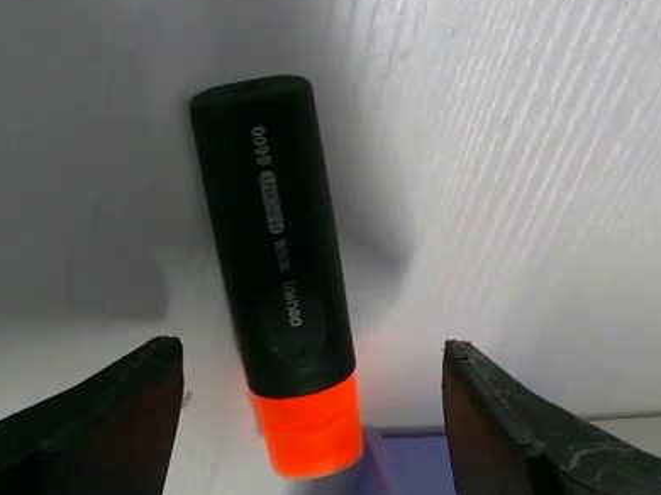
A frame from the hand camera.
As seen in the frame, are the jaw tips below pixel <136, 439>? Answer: No
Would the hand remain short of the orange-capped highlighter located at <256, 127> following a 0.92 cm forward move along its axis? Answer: Yes
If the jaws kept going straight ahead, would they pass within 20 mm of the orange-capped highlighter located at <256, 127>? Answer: No
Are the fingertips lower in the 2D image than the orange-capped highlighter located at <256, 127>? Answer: Yes
